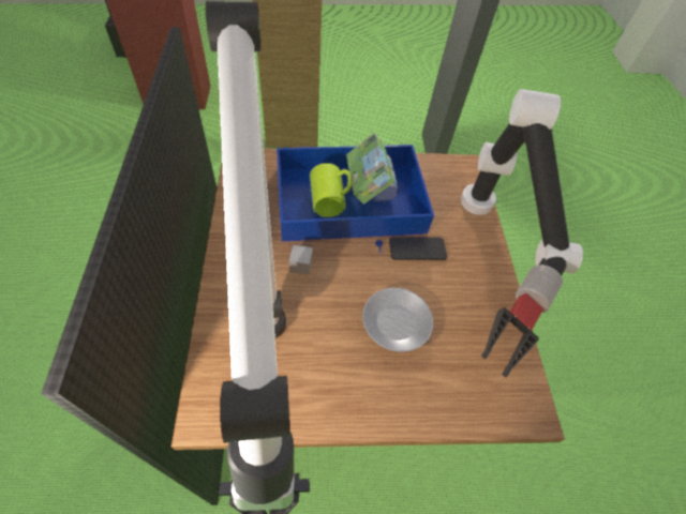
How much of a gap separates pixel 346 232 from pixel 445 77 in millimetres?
1500

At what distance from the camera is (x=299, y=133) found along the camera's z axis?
2498 millimetres

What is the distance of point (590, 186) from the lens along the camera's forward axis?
2570mm

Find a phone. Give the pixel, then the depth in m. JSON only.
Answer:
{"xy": [417, 248], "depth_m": 1.130}

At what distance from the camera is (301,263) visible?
3.409ft

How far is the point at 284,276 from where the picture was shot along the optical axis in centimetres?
106.6

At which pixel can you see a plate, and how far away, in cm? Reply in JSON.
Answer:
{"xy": [398, 319], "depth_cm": 101.7}

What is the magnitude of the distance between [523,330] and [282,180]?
0.727 m

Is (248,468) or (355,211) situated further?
(355,211)

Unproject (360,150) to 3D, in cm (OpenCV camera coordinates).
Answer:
(4.6, -27.9, 116.8)

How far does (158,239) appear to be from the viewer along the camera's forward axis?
0.897 metres

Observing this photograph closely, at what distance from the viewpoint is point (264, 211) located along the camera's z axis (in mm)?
471

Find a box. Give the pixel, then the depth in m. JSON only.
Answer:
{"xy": [369, 168], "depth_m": 1.092}

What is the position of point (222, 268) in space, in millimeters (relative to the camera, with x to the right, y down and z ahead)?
(-288, 27, 1068)

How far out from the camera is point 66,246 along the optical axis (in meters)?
2.096

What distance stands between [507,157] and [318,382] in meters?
0.668

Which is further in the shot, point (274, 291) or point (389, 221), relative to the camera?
point (389, 221)

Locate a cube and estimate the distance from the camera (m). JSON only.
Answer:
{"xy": [300, 259], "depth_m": 1.040}

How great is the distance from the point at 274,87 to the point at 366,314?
1.642 meters

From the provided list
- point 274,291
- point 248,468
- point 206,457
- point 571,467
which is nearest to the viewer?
point 248,468

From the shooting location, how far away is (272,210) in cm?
118.0
